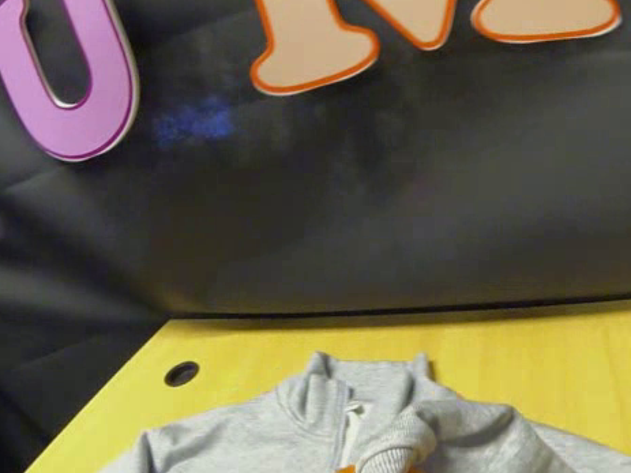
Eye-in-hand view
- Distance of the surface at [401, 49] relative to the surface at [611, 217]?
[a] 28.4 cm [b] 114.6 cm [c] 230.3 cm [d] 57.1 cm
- [a] 28.4 cm
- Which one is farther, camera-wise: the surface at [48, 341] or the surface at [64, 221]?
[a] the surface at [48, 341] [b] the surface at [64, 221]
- [a] the surface at [48, 341]
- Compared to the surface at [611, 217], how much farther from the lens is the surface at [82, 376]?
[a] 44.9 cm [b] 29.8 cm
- [b] 29.8 cm
